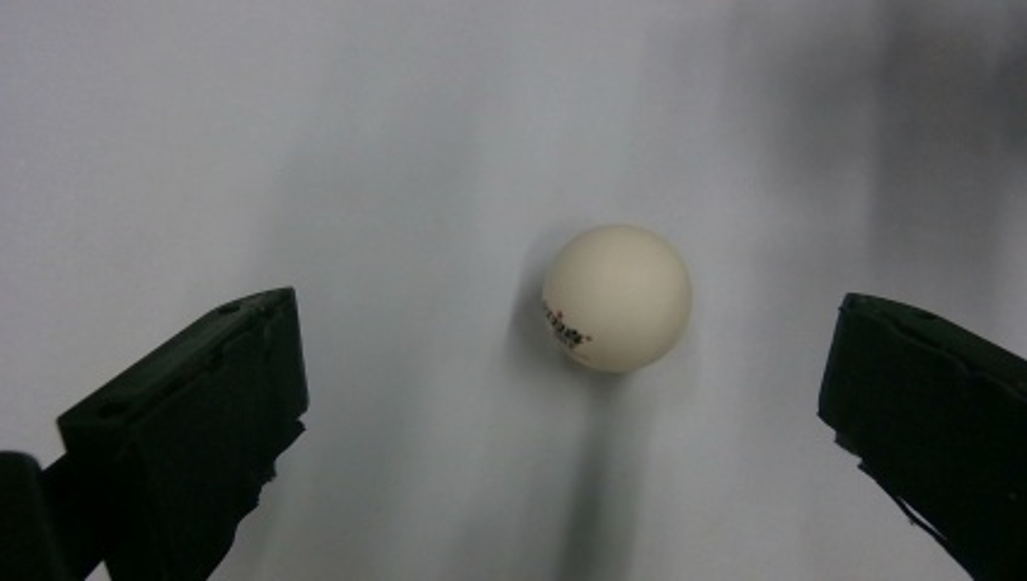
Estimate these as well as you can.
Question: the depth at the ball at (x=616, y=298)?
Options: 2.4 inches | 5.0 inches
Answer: 5.0 inches

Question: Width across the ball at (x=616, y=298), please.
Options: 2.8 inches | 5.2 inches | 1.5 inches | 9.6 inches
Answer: 1.5 inches

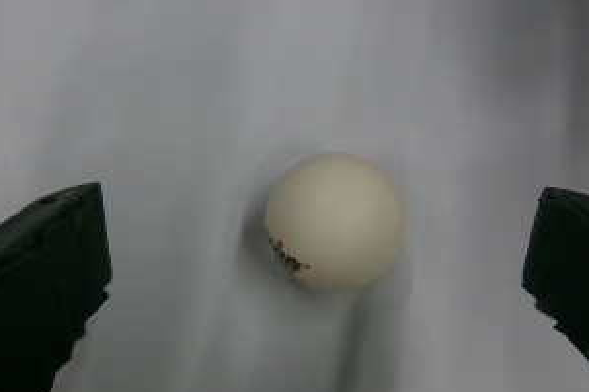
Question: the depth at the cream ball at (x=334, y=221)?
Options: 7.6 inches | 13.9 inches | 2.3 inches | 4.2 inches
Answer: 4.2 inches

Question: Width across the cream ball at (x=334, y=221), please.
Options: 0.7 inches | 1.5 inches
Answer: 1.5 inches

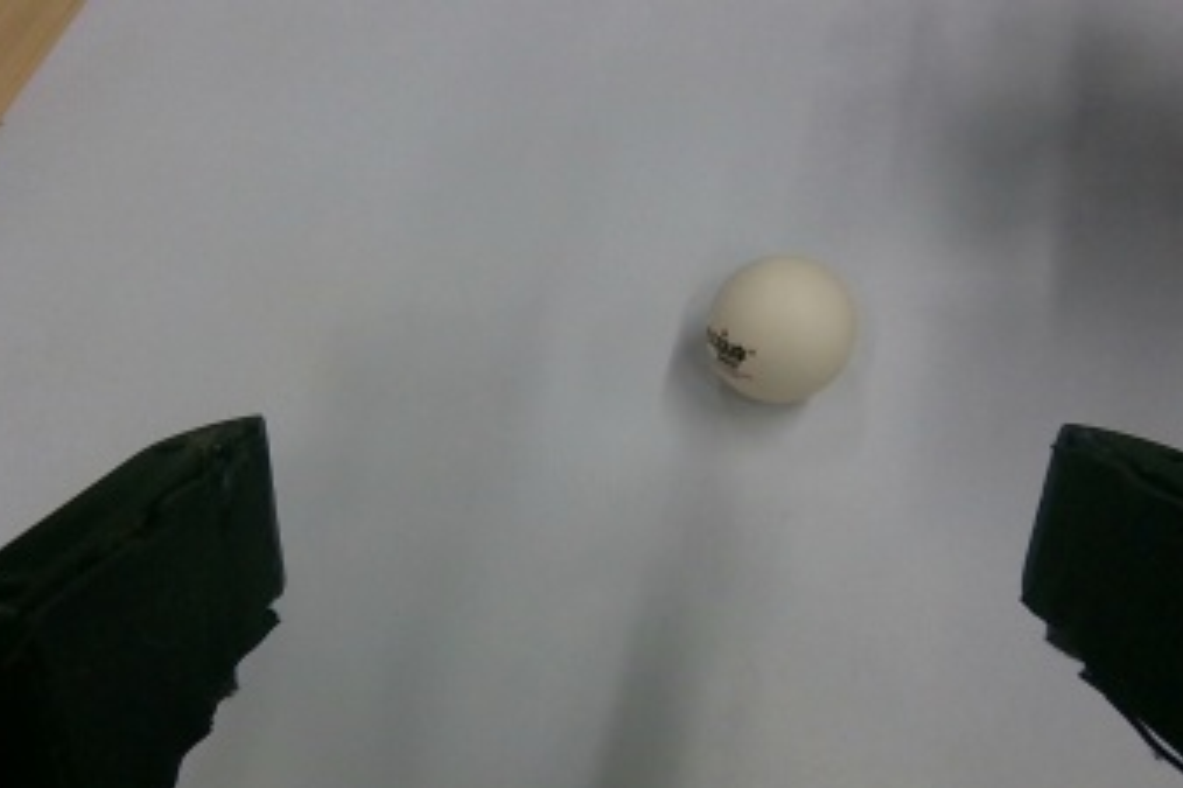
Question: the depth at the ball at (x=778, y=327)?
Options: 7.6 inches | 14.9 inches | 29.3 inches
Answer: 7.6 inches

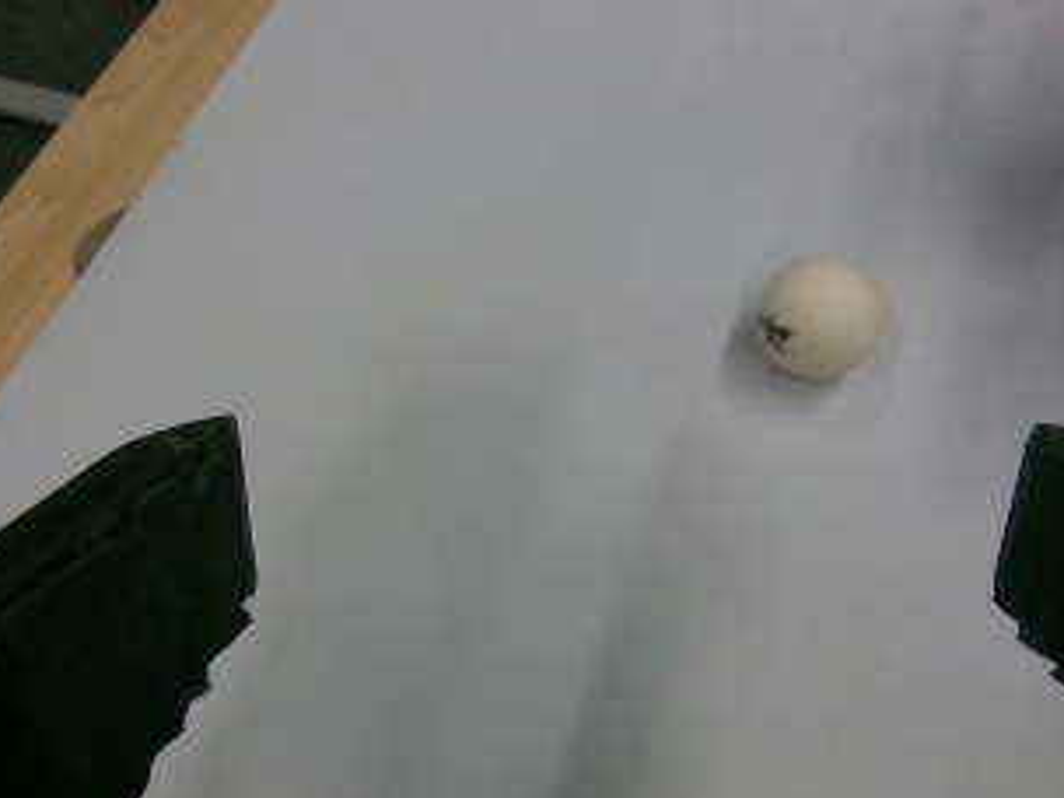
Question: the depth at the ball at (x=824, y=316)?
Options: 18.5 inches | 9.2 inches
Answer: 9.2 inches

